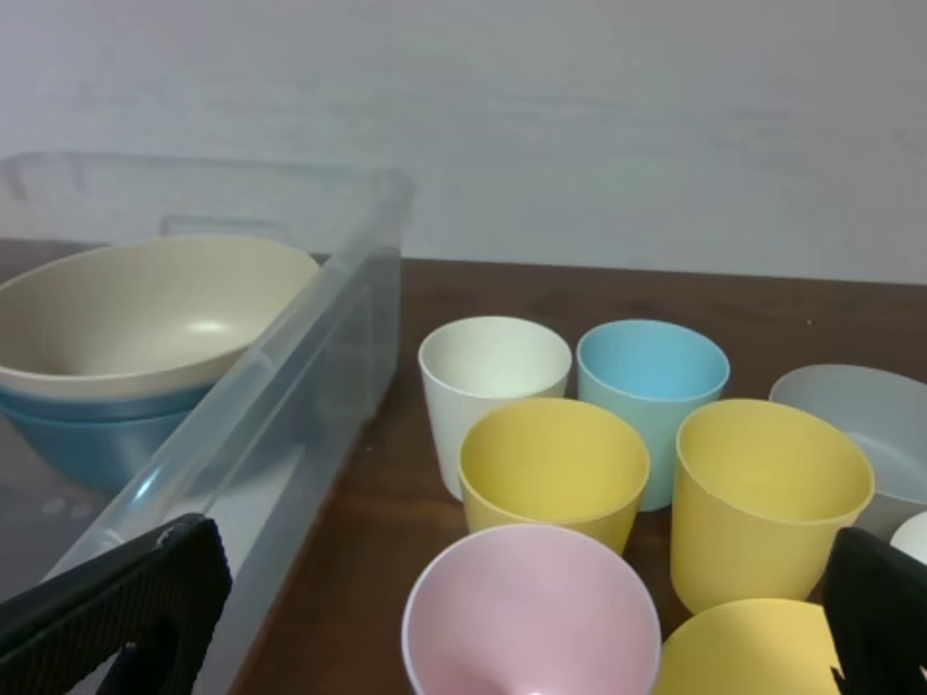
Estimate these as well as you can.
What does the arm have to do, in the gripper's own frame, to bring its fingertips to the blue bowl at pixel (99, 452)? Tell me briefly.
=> Move 19cm left, 9cm down and 16cm forward.
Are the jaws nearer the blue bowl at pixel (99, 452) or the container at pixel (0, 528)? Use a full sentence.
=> Between the blue bowl at pixel (99, 452) and the container at pixel (0, 528), the closer to the fingers is the blue bowl.
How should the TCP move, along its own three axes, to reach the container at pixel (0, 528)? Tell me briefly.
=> It's 26cm left, 14cm down and 17cm forward.
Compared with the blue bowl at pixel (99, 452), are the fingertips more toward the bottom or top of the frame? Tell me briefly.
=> The fingertips are closer to the bottom edge than the blue bowl at pixel (99, 452).
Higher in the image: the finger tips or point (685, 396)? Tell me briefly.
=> In the image, point (685, 396) appears higher than the finger tips.
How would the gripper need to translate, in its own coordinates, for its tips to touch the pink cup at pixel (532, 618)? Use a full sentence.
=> Expressed in the hand's own frame, the displacement to the pink cup at pixel (532, 618) is 1cm right, 12cm down and 10cm forward.
